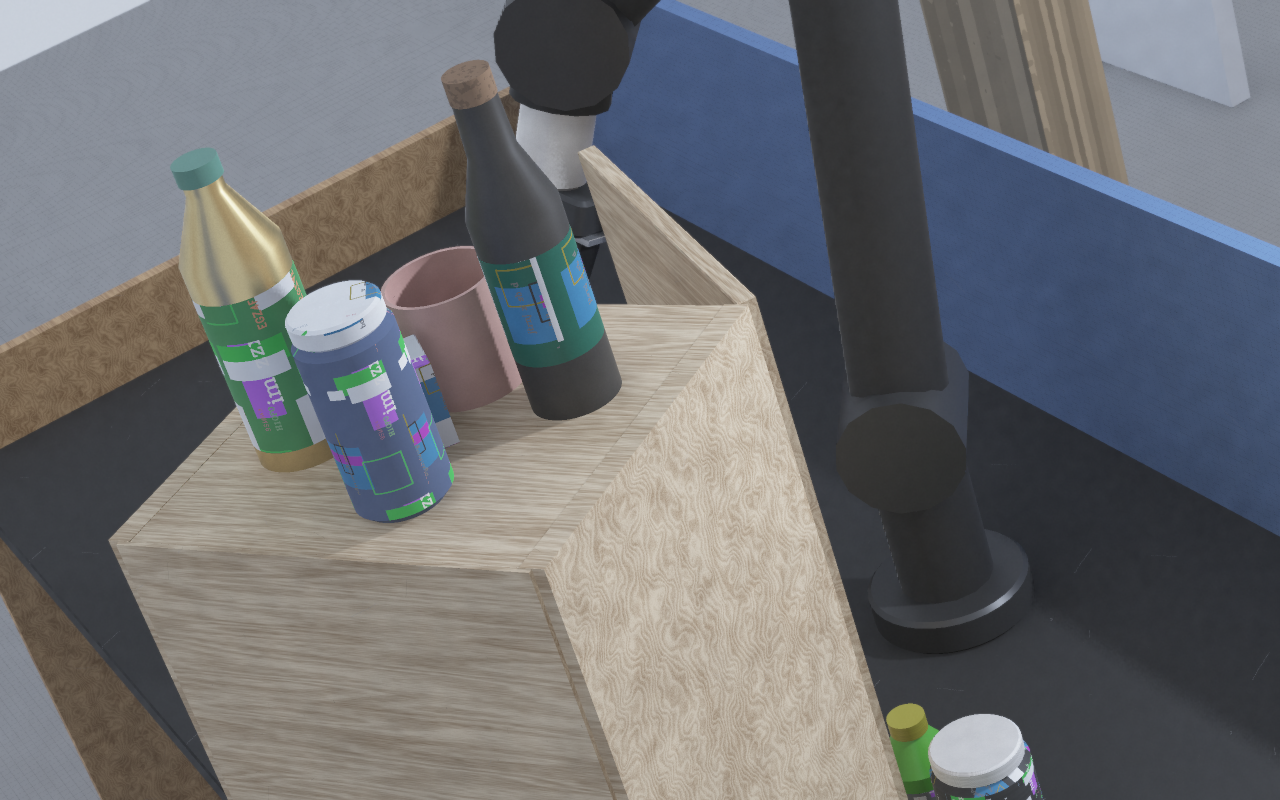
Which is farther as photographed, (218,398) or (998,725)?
(218,398)

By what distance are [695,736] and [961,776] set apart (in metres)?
0.348

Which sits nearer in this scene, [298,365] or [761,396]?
[298,365]

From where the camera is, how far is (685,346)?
1794 mm

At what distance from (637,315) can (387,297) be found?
0.166 meters

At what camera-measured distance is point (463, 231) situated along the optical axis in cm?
340.8

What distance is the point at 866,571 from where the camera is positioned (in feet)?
8.418

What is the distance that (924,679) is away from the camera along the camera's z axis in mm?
2406

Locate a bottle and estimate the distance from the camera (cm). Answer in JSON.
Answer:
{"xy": [247, 311], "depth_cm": 174.0}

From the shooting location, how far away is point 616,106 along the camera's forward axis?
129.21 inches

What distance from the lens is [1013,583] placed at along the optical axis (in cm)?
242.6

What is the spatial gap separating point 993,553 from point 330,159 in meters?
3.103

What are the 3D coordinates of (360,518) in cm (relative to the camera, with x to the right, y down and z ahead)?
(-17.2, 7.3, 172.7)

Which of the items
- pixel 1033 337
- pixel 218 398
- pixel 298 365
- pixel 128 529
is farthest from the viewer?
pixel 218 398

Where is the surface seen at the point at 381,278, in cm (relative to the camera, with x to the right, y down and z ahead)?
(-30.9, -14.5, 336.2)

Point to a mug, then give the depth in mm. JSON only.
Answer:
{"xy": [454, 326], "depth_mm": 1773}

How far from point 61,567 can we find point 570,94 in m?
1.024

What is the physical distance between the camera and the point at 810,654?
1902 mm

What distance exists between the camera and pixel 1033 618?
2.435 metres
